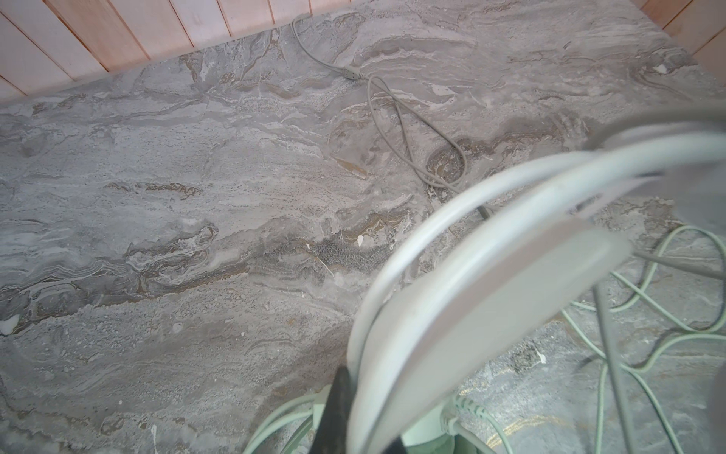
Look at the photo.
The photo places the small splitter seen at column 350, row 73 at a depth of 0.381 m.
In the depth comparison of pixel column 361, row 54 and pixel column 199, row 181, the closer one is pixel column 199, row 181.
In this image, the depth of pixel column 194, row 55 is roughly 0.397 m.
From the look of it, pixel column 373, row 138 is 0.352 m from the camera.
